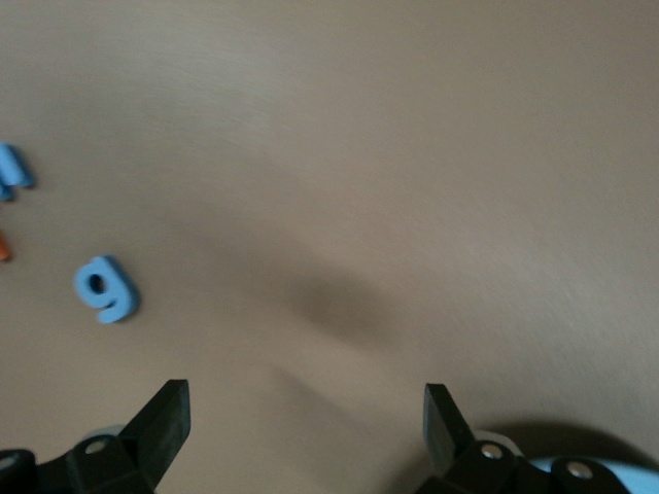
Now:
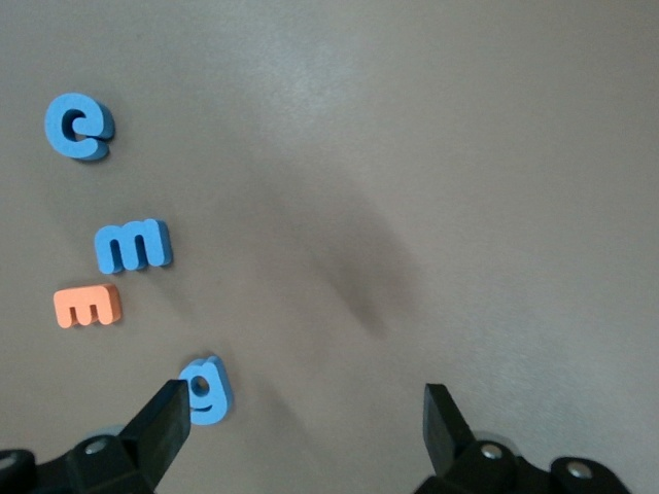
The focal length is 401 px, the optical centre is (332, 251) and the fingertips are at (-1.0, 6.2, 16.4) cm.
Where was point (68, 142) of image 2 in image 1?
out of view
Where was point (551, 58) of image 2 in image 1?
out of view
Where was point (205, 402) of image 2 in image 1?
[107, 299]
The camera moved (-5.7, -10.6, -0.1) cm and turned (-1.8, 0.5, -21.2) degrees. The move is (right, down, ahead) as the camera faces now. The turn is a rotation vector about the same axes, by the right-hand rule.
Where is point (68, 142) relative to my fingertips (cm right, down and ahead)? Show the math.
In image 1: out of view, so can't triangulate
Estimated depth ≈ 19.9 cm
Right of the camera ≈ -13.3 cm
Down from the camera ≈ -5.5 cm
Offset = (right, down, depth) − fingertips = (-13.3, -5.5, 19.9) − (-1.0, 6.2, 16.4) = (-12.3, -11.7, 3.5) cm
Between the fingers? no
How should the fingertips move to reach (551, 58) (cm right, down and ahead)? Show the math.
In image 1: out of view, so can't triangulate
Estimated depth ≈ 18.1 cm
Right of the camera ≈ 10.0 cm
Down from the camera ≈ -8.9 cm
Offset = (right, down, depth) − fingertips = (10.0, -8.9, 18.1) − (-1.0, 6.2, 16.4) = (11.0, -15.1, 1.7) cm
Between the fingers? no
